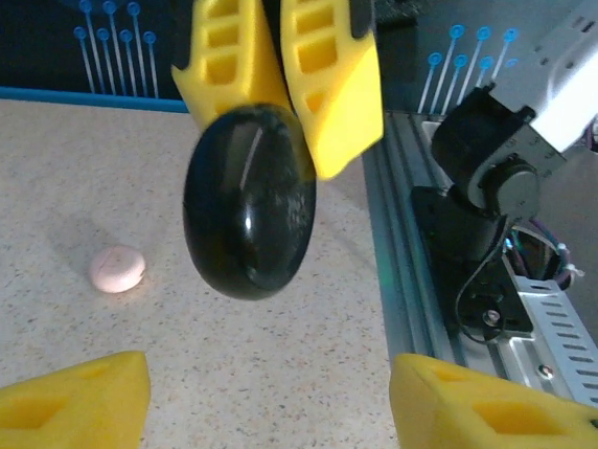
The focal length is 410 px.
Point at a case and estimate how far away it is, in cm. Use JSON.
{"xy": [247, 205], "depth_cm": 8.4}
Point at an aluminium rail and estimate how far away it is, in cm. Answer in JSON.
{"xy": [405, 248], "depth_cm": 41.4}
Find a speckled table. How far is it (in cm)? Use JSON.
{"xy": [274, 373], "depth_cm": 30.2}
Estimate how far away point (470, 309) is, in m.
0.34
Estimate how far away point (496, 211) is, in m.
0.32
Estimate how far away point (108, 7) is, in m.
0.59
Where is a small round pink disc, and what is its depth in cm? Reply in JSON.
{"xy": [118, 269], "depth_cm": 34.9}
